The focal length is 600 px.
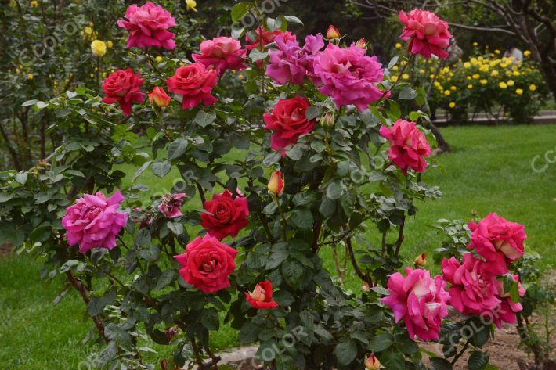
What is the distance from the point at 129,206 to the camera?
6.45 feet

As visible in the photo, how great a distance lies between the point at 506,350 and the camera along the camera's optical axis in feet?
9.74

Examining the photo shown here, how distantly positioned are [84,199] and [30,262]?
10.8 feet

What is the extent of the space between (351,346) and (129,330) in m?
0.67

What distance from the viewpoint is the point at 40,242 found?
1.89 metres

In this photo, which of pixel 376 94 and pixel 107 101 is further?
pixel 107 101

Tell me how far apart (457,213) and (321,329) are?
3924mm

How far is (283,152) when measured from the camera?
61.8 inches

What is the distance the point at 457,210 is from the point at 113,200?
14.2 ft

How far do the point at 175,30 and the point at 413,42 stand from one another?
3.07 meters

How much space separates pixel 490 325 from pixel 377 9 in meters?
7.53

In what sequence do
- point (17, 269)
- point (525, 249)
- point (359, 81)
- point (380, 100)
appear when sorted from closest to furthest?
point (359, 81) < point (380, 100) < point (525, 249) < point (17, 269)

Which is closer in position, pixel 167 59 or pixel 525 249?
pixel 167 59

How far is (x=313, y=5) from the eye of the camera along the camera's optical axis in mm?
23876

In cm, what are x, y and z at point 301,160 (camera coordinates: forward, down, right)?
(158, -6, 6)

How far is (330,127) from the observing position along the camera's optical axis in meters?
1.48

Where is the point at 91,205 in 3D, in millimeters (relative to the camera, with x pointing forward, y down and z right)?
(1557, 53, -483)

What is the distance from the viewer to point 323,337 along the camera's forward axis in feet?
5.47

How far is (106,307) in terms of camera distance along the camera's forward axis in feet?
7.28

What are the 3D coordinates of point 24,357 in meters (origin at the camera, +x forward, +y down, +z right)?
(2.94, 0.84, -1.23)

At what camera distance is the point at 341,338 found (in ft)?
5.46

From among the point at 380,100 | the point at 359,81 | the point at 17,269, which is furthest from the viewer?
the point at 17,269

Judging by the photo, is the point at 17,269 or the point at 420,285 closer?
the point at 420,285
